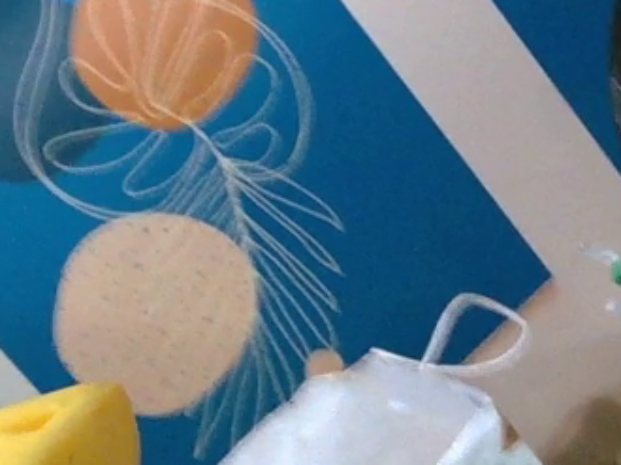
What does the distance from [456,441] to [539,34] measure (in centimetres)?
51.3

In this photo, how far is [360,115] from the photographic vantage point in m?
0.693

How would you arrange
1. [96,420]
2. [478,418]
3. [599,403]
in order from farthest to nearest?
1. [599,403]
2. [478,418]
3. [96,420]

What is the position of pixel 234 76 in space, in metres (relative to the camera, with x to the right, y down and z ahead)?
(-0.069, -0.142, 0.673)

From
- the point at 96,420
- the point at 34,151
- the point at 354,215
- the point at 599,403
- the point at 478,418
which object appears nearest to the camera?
the point at 96,420

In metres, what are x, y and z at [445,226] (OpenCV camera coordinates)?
(0.131, -0.006, 0.713)

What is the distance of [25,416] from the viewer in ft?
0.294

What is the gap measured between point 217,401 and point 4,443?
622 mm

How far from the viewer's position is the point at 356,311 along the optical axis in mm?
704

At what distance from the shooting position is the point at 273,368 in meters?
0.694

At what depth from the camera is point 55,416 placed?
87mm

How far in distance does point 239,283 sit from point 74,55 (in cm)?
24.6

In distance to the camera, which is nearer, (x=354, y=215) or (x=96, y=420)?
(x=96, y=420)

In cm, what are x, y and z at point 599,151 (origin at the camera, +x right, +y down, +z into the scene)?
(29.8, -8.2, 73.4)

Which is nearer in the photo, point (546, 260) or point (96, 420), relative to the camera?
point (96, 420)

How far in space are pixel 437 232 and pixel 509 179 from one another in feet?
0.298

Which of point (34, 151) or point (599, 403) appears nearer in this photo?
point (599, 403)

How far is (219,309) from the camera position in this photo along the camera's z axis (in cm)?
68.4

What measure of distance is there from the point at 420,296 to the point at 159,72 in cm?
31.8

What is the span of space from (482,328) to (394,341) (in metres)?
0.090

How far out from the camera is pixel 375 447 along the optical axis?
42.8 centimetres

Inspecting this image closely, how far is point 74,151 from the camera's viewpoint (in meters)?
0.657

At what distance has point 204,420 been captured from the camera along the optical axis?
2.254 feet
